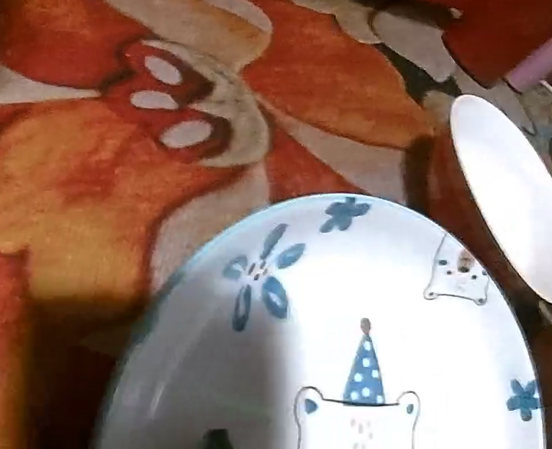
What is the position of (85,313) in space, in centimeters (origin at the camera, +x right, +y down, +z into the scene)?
(-5.8, 2.6, 12.4)

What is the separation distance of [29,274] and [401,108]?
0.225 metres

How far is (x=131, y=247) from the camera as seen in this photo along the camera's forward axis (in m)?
0.140

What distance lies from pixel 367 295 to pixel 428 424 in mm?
59

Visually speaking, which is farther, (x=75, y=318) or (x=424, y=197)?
(x=424, y=197)

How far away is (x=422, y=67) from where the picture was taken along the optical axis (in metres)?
0.308

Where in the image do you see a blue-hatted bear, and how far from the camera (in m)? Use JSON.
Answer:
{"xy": [360, 439], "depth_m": 0.143}

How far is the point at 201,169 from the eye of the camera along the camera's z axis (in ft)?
0.551

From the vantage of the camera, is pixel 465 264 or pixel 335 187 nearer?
pixel 465 264

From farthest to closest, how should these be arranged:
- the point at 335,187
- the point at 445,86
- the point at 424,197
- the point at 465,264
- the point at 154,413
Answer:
the point at 445,86
the point at 424,197
the point at 335,187
the point at 465,264
the point at 154,413

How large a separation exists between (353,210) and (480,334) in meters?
0.082

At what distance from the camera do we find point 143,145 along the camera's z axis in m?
0.161

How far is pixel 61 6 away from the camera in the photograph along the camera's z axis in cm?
17.9

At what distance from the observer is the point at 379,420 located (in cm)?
15.0

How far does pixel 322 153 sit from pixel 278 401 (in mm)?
116

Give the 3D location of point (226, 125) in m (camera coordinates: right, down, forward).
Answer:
(-0.019, -0.042, 0.184)

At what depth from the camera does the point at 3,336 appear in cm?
10.8

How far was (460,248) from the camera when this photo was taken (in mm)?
164

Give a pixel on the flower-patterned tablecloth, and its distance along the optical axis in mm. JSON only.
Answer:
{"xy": [16, 226], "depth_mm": 125}
